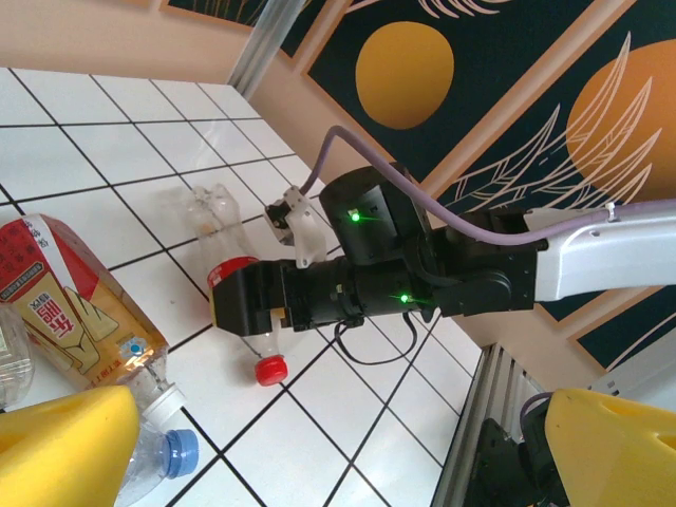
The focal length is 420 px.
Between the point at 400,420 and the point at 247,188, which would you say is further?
the point at 247,188

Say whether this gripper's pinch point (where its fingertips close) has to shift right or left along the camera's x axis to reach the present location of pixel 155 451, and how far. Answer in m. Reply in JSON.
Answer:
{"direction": "left", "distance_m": 0.128}

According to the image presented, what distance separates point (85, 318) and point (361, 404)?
0.310m

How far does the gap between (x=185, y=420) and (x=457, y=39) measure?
0.672 metres

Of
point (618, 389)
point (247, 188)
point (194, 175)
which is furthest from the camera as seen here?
point (247, 188)

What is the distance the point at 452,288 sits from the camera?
0.307 m

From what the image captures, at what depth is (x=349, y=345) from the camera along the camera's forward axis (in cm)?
53.5

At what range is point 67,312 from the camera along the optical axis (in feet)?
0.946

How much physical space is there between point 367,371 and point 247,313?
0.728 ft

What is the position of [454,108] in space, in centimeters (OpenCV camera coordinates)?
(20.2, -25.1, 70.9)

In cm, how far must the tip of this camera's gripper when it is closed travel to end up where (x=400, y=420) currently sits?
44.9

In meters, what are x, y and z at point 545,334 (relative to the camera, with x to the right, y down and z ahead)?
(0.379, 0.142, 0.751)

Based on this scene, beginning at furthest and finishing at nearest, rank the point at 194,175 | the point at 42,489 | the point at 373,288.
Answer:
the point at 194,175, the point at 373,288, the point at 42,489

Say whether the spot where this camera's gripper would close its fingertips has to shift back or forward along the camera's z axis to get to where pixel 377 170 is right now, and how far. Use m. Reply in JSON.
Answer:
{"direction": "forward", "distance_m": 0.223}

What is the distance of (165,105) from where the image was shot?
638 mm

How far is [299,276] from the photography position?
1.234ft

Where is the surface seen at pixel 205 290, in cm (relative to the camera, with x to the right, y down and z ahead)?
(-14.2, 3.8, 45.5)

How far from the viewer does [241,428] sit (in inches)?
14.82

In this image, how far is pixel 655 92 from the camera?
1.906ft

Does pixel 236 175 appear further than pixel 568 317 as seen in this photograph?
No

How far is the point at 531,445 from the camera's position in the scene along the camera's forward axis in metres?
0.464

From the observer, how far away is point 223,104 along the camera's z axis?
0.754m

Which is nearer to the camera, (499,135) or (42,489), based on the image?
(42,489)

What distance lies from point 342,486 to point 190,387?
174 millimetres

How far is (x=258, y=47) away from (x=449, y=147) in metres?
0.417

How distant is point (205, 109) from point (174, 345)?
0.462 metres

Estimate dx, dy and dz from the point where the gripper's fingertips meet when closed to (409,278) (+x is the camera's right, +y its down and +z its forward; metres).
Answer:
(0.055, -0.017, 0.229)
